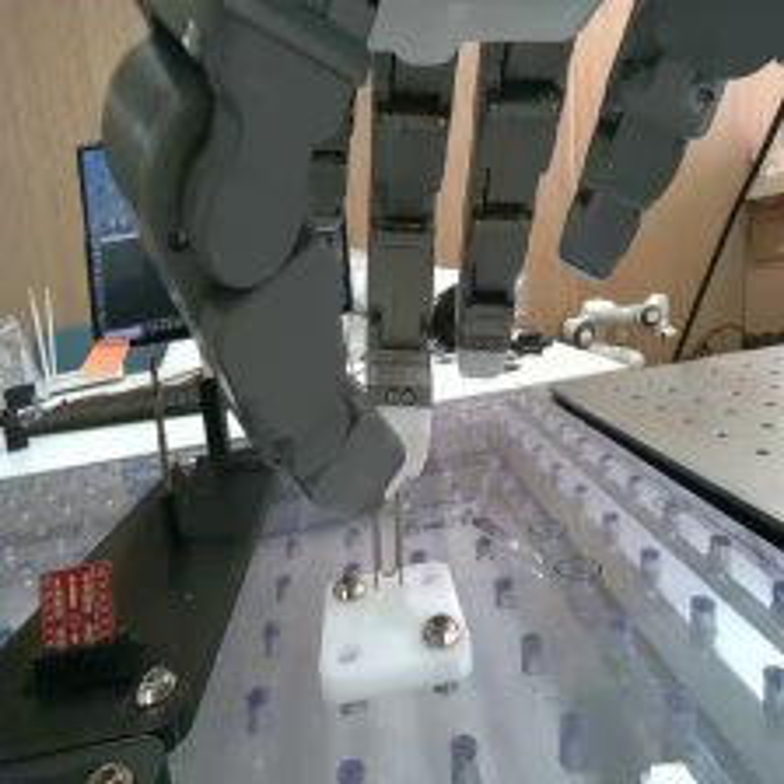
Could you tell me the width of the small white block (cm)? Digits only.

3.8

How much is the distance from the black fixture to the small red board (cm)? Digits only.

4.7

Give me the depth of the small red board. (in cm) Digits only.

13.4

